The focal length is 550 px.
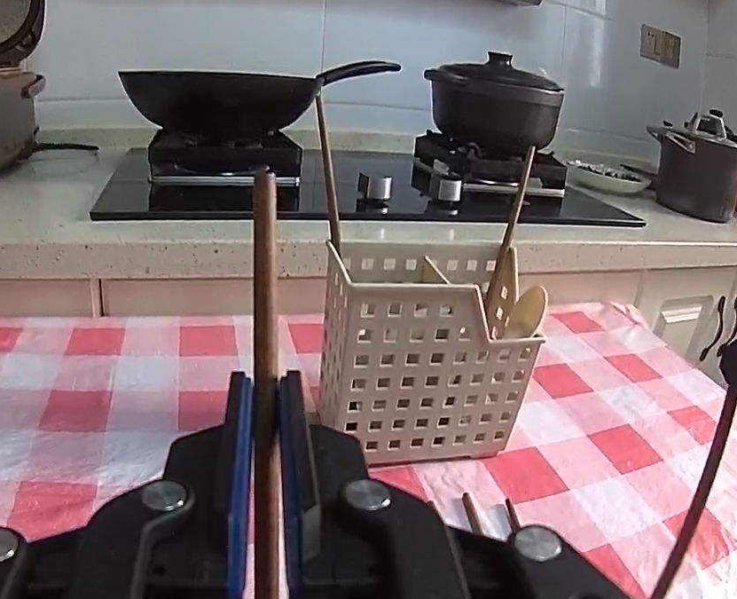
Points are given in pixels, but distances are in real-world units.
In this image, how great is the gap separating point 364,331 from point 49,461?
0.242m

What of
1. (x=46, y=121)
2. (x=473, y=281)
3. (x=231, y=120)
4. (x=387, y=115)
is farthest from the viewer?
(x=387, y=115)

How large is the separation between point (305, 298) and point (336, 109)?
64.0cm

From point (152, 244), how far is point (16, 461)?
9.92 inches

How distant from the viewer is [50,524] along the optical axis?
0.922 ft

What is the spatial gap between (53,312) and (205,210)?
206 mm

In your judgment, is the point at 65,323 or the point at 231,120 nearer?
the point at 65,323

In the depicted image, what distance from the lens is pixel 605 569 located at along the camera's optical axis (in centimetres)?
31.1

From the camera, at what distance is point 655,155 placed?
1.415 m

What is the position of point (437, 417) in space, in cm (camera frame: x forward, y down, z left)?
(38.0, 8.3, -5.0)

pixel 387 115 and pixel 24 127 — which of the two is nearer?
pixel 24 127

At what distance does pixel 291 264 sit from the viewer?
0.551 m

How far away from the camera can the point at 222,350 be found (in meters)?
0.510

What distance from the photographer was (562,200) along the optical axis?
0.864m

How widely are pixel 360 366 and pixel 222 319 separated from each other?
0.876 ft

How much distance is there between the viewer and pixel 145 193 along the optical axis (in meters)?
0.627

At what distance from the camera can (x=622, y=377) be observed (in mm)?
548

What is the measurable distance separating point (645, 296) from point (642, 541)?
0.535 metres

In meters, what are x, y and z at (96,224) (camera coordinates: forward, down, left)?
(0.527, -0.078, 0.287)

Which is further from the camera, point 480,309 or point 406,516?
point 480,309

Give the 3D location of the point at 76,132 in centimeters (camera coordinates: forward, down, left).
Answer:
(92.4, -32.4, 56.2)

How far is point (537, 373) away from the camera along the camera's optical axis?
540mm

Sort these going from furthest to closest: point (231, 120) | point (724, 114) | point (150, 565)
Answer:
point (724, 114) > point (231, 120) > point (150, 565)
